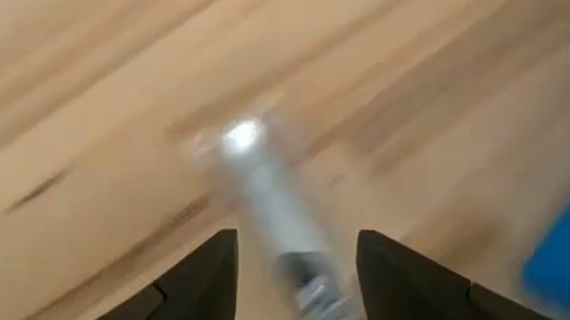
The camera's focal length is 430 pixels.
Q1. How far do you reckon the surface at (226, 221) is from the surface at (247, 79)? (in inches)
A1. About 2.0 inches.

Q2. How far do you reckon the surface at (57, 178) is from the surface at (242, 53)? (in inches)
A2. About 3.1 inches.

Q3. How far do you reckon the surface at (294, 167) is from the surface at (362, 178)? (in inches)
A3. About 0.9 inches.

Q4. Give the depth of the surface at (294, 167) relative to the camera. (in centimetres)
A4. About 15.1 centimetres.

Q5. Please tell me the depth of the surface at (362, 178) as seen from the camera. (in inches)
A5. About 6.0 inches.

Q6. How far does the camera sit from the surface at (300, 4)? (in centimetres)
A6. About 16.2 centimetres.

